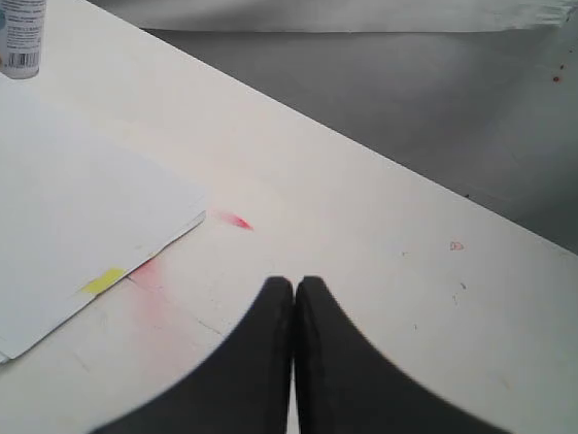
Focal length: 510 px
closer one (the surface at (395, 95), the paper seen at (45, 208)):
The paper seen at (45, 208)
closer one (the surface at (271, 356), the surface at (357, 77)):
The surface at (271, 356)
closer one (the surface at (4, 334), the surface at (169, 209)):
The surface at (4, 334)
